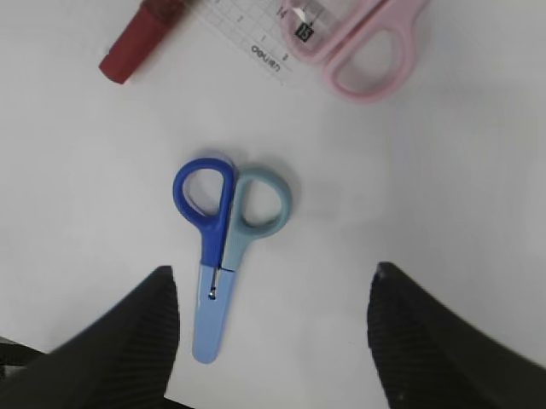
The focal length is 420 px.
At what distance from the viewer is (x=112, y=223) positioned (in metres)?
0.21

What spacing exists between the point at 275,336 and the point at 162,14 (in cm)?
16.6

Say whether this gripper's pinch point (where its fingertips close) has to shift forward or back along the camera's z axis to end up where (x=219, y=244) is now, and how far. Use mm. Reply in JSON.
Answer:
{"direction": "forward", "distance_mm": 74}

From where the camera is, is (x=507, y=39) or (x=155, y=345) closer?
(x=155, y=345)

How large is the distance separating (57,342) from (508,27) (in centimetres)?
28.2

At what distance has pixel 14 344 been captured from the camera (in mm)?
269

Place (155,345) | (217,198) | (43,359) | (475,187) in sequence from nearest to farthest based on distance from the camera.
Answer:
1. (43,359)
2. (155,345)
3. (475,187)
4. (217,198)

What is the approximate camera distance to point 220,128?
0.587 feet

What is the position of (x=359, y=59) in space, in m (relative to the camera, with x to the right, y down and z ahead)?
(0.032, -0.049, 0.158)

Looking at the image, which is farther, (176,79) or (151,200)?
(151,200)

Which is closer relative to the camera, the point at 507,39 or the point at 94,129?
the point at 507,39

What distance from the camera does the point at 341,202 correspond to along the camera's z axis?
0.18 metres

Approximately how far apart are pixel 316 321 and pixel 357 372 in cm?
4.0

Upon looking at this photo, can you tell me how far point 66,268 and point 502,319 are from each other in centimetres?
22.1

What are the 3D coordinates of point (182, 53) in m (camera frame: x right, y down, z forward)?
(-0.037, -0.054, 0.168)

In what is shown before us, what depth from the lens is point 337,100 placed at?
0.545 ft

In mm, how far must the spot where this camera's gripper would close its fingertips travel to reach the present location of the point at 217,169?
72

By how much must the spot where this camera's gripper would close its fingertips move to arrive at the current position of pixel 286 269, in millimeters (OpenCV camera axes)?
(7, 14, 84)

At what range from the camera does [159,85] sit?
175mm

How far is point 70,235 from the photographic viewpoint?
217mm

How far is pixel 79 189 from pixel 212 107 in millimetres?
82

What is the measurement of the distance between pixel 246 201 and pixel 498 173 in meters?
0.11

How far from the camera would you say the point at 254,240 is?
0.20 metres

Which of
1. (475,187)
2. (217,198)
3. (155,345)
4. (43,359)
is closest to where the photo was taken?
(43,359)

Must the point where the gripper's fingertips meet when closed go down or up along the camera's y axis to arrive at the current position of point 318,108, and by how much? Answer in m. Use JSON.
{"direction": "up", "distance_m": 0.058}

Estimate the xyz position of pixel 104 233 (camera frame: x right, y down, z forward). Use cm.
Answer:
(-8.6, 2.3, 21.3)

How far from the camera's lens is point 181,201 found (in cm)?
19.0
